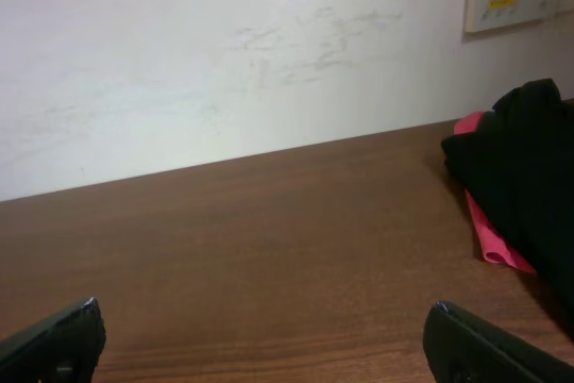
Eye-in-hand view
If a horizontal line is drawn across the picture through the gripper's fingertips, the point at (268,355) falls below it.
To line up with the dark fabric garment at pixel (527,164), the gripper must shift right.
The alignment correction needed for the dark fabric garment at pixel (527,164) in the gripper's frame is 28 cm right and 6 cm down.
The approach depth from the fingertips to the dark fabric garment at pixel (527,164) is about 28 cm.
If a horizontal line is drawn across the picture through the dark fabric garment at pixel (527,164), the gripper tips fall below it.
